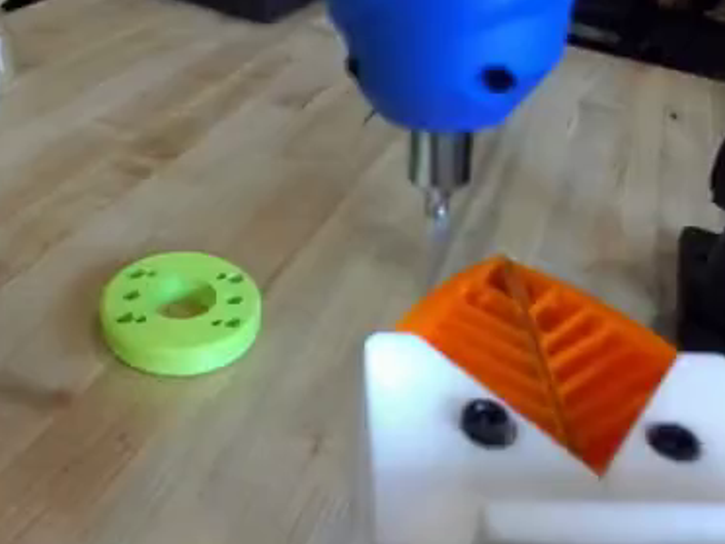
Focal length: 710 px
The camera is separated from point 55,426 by 13.5 in.
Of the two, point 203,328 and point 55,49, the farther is point 55,49.
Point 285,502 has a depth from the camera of 13.0 in.
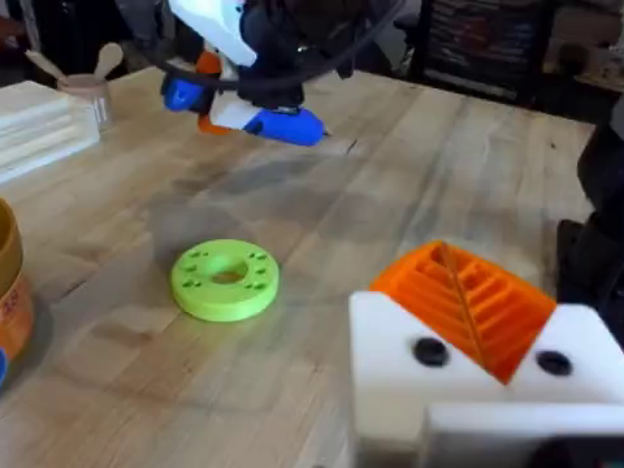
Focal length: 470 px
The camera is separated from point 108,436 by 11.7 in.
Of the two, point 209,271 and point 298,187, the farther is point 298,187.
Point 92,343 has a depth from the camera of 14.0 in.
